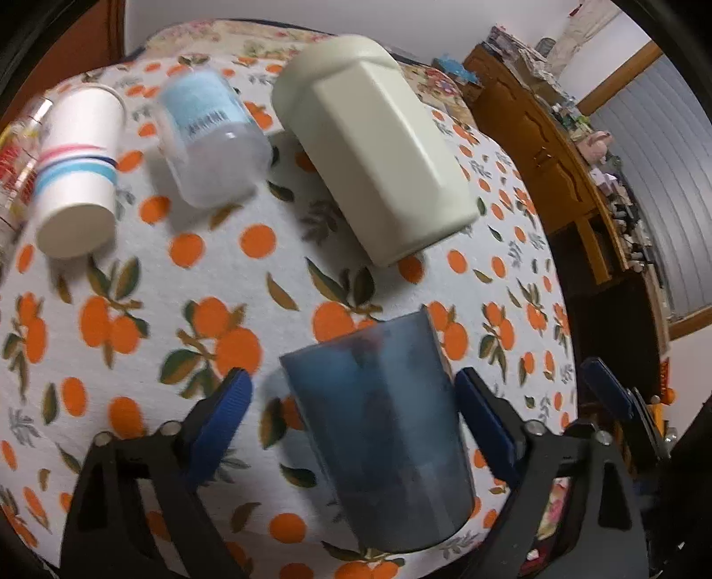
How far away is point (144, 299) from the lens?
11.0 cm

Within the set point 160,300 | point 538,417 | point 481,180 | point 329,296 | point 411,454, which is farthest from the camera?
point 481,180

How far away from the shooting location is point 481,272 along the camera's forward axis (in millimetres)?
213

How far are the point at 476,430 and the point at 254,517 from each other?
0.380 ft

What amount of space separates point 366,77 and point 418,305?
0.14 m

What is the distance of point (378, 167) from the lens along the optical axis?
0.12 meters

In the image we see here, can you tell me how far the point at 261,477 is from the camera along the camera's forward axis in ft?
0.35

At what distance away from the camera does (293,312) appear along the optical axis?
0.465 ft

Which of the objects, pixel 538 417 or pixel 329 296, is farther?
pixel 538 417

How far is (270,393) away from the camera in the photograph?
12.5 centimetres

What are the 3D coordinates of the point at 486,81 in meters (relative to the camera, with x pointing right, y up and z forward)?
(0.894, 1.451, 1.252)

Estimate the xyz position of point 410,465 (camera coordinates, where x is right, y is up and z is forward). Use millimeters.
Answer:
(21, -62, 85)

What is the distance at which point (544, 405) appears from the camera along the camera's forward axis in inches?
8.08

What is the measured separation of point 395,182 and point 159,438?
136 millimetres

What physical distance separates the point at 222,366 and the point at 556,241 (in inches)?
59.74

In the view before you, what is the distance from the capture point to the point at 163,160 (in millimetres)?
132

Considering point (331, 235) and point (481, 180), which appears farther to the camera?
point (481, 180)

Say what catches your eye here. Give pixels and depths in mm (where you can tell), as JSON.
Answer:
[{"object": "big cream faceted cup", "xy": [374, 147], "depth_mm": 115}, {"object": "white striped paper cup", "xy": [80, 174]}, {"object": "translucent blue cup", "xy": [382, 437], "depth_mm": 87}, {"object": "clear plastic jar", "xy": [208, 138]}]
